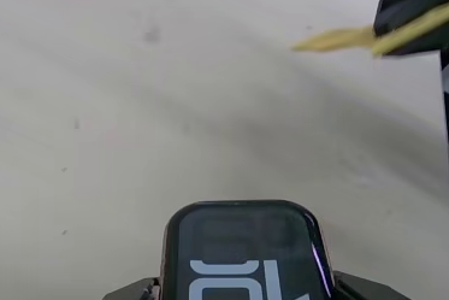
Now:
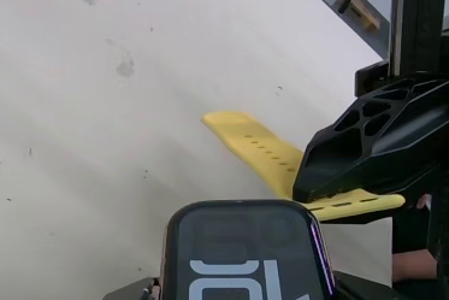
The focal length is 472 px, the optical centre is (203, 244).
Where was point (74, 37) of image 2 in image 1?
[99, 14]
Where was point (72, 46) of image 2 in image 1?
[99, 22]
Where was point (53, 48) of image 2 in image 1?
[81, 27]
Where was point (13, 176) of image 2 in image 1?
[65, 147]
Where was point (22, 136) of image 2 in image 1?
[66, 111]
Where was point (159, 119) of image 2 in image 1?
[191, 76]
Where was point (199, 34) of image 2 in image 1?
out of view
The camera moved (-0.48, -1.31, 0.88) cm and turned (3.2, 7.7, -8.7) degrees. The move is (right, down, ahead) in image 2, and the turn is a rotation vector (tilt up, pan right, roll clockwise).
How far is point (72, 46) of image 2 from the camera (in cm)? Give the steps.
In image 1: (99, 22)
Lens distortion: small
Without the rotation = (99, 22) rotated by (-3.2, -7.7, 8.7) degrees = (68, 28)
Shift in y = 28 - 46 = -18 px
Pixels from centre = 28 - 244 = -216 px
Depth = (focal length * move down - pixels from centre * move ahead) / shift = (472 * (-1.31) - (-216) * 0.88) / (-18) = (-618.32 - (-190.08)) / (-18) = -428.24 / (-18) = 23.8 cm
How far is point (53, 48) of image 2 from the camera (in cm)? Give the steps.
In image 1: (81, 27)
Lens distortion: small
Without the rotation = (81, 27) rotated by (-3.2, -7.7, 8.7) degrees = (48, 29)
Shift in y = 29 - 48 = -19 px
Pixels from centre = 29 - 244 = -215 px
Depth = (focal length * move down - pixels from centre * move ahead) / shift = (472 * (-1.31) - (-215) * 0.88) / (-19) = (-618.32 - (-189.2)) / (-19) = -429.12 / (-19) = 22.6 cm
